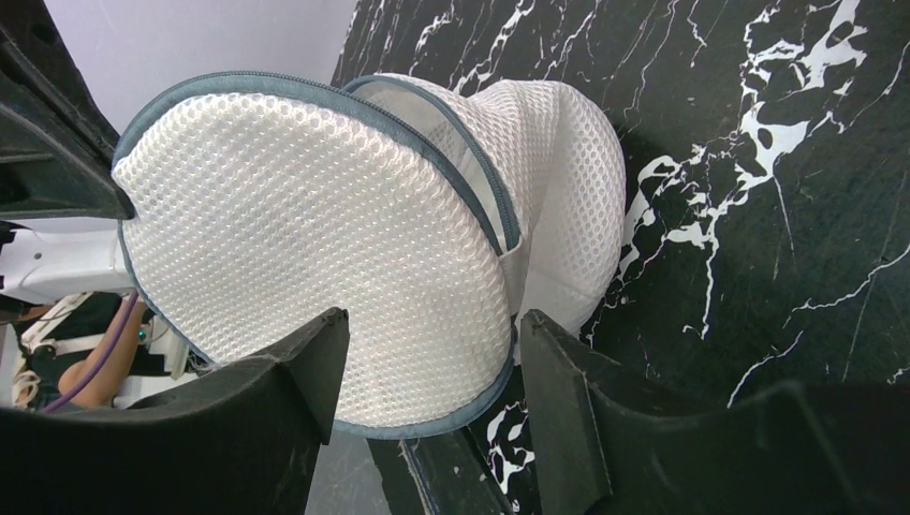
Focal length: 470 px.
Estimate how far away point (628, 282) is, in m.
0.237
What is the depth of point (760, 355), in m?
0.184
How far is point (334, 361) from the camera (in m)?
0.126
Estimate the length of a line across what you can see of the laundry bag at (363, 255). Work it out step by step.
Real size ≈ 20.8 cm
Opposite edges: (123, 252), (617, 260)
Size in the image = √((617 - 123)² + (260 - 252)²) = 494 px
